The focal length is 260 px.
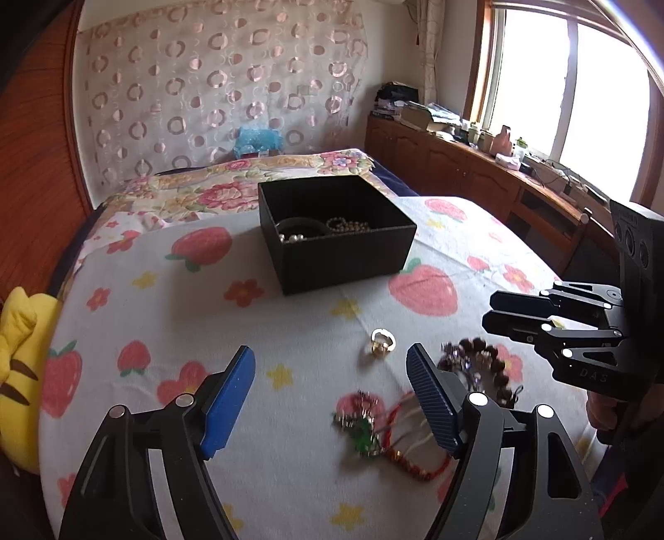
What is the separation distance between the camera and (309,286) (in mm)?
224

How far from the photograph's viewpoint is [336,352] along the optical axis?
0.19 meters

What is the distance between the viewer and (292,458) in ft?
0.41

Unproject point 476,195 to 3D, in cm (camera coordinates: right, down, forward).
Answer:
(84.7, -51.2, 126.2)

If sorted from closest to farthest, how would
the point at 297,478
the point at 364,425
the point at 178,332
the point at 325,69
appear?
1. the point at 297,478
2. the point at 364,425
3. the point at 178,332
4. the point at 325,69

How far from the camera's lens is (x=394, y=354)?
0.19 metres

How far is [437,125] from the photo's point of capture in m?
1.41

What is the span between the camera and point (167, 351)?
167mm

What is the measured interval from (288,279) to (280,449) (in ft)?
0.43

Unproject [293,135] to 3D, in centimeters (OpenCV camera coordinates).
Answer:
(-31.0, -120.2, 182.5)

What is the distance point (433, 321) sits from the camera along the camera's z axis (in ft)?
0.71

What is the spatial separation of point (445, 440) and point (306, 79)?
7.203ft

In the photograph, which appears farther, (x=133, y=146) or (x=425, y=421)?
(x=133, y=146)

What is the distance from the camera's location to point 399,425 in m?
0.15

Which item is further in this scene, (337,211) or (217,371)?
(337,211)

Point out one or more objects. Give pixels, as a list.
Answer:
- red cord bracelet (399, 440)

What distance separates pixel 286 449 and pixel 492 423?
12.2 cm

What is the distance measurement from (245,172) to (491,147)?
1523 mm
